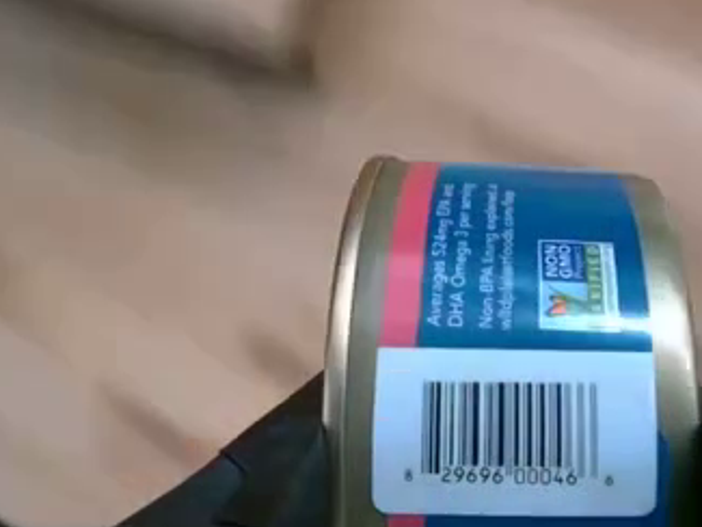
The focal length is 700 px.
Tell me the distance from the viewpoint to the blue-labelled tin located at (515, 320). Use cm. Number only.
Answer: 8.1
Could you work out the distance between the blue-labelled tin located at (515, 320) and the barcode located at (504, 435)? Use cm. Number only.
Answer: 1.3
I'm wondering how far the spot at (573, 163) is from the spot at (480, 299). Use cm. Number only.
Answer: 19.0
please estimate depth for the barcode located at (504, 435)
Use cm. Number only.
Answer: 7.7
